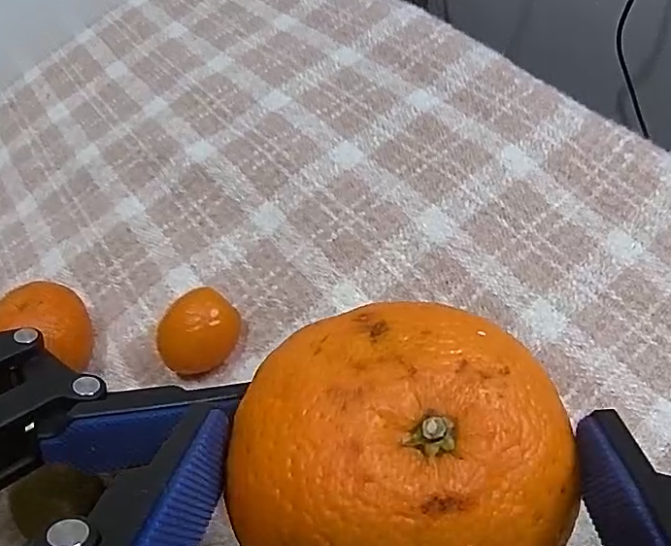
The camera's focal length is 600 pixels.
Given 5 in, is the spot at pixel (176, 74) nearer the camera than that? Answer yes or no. No.
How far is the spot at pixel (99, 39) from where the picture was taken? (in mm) 312 mm.
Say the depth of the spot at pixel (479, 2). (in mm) 471 mm.
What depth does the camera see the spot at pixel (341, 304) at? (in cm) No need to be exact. 19 cm.
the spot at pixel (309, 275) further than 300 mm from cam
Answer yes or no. No.
